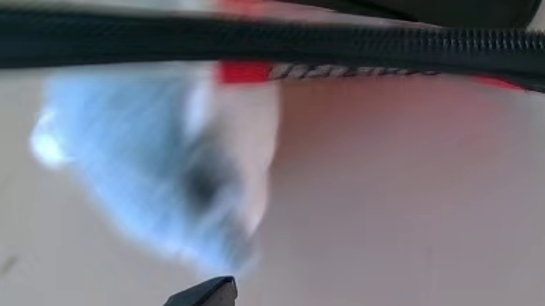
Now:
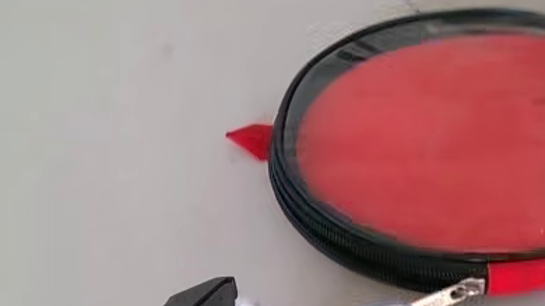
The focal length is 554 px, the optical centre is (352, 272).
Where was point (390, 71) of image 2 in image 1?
out of view
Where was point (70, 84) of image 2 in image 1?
out of view
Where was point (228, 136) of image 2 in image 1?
out of view
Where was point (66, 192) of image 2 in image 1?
out of view
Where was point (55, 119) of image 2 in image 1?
out of view
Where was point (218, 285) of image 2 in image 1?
on the gripper
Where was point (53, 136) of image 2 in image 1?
out of view
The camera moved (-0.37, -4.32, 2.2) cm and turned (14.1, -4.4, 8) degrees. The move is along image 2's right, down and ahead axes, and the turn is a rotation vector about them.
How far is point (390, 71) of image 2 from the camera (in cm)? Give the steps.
Same point in image 1: out of view, so can't triangulate
Depth by eye ≈ 29.5 cm
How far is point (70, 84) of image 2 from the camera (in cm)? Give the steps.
Same point in image 1: out of view, so can't triangulate
Depth by eye ≈ 31.8 cm
